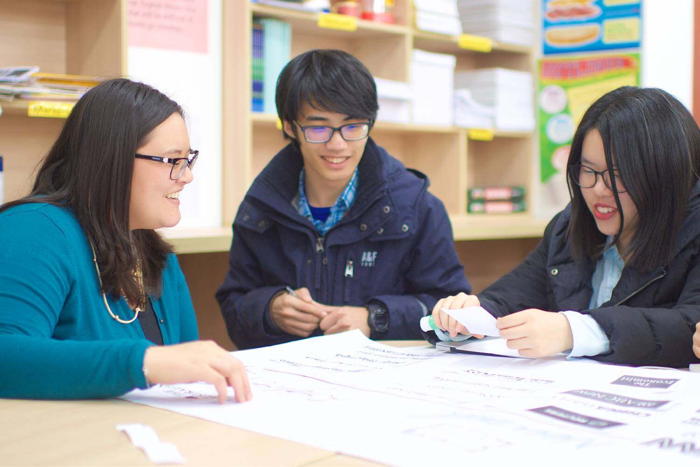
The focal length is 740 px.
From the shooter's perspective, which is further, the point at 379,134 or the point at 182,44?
the point at 379,134

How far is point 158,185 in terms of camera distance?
49.7 inches

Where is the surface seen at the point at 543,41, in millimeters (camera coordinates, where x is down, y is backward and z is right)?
(-945, -3662, 954)

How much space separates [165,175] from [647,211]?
85cm

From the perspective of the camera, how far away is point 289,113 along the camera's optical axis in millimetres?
1813

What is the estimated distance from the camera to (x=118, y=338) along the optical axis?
1196 mm

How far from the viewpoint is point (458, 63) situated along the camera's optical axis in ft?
12.3

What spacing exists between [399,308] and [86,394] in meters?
0.89

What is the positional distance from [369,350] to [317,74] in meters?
0.76

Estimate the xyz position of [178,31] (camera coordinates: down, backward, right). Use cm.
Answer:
(-70, -255, -59)

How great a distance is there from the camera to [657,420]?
0.85m

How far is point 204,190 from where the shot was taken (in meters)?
2.65

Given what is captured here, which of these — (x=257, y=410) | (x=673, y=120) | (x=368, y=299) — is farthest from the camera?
(x=368, y=299)

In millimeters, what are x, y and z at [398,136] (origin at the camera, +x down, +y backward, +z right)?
(-451, -3443, 224)

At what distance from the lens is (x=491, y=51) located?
3.71 meters

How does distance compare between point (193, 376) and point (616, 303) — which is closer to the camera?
point (193, 376)

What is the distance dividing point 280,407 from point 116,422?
0.19 metres

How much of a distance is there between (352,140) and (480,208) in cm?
185

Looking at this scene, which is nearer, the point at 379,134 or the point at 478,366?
the point at 478,366

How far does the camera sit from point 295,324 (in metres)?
1.70

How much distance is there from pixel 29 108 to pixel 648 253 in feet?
5.27

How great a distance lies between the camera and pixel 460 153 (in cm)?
332

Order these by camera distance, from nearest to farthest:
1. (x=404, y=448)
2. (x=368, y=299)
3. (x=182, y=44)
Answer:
(x=404, y=448) < (x=368, y=299) < (x=182, y=44)
